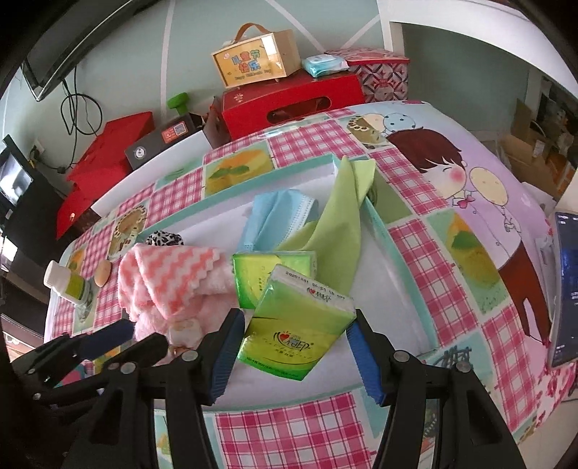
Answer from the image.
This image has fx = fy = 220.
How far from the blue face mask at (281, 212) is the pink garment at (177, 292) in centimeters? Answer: Approximately 12.6 centimetres.
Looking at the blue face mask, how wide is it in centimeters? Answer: 7.9 centimetres, roughly.
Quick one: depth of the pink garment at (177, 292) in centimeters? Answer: Around 17.2 centimetres.
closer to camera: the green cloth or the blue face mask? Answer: The green cloth is in front.
